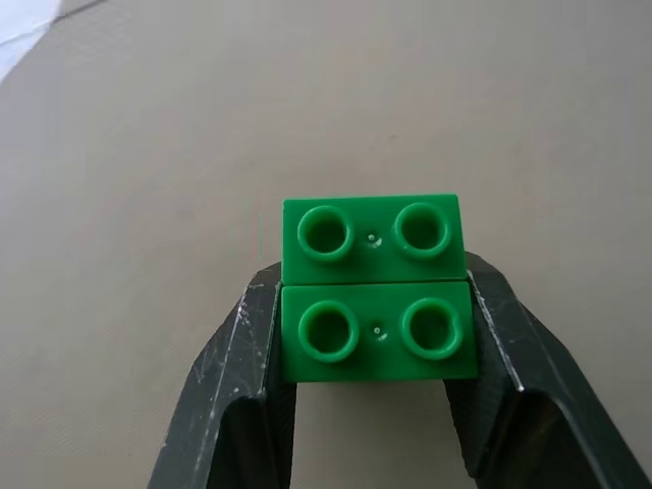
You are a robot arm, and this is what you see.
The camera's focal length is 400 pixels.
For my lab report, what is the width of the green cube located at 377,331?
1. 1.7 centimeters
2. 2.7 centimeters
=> 1
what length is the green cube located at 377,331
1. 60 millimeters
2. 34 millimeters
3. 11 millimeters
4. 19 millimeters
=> 2
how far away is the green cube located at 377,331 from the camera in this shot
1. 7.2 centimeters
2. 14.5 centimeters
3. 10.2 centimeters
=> 1
